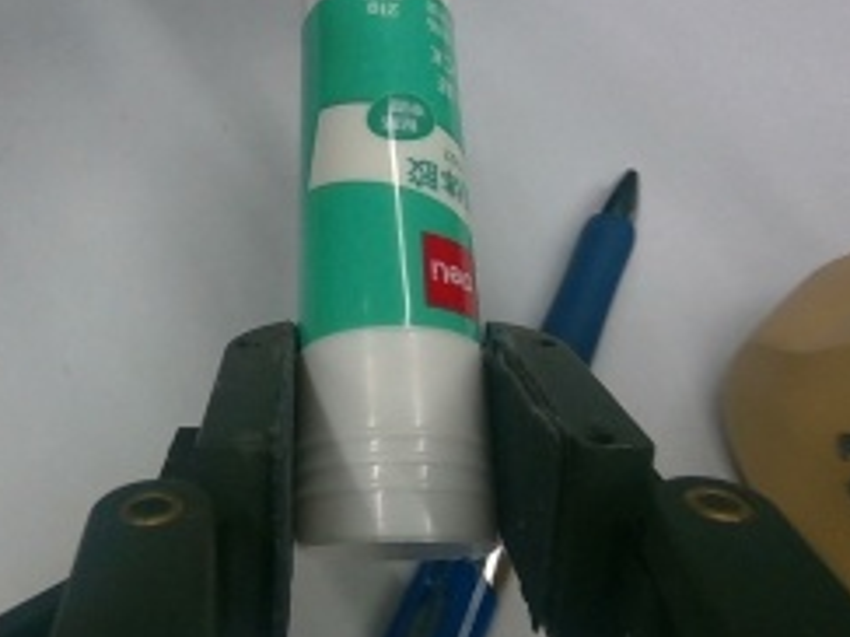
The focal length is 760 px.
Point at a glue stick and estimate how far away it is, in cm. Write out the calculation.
Pixel: (390, 222)
Endpoints: (302, 239), (470, 239)
Size in the image = 470 - 302 = 168 px
Physical size ~ 1.9 cm
Depth = focal length * physical size / size in the image = 760 * 1.9 / 168 = 8.6 cm
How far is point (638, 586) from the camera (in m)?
0.067
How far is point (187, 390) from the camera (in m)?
0.145
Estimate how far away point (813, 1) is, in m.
0.194
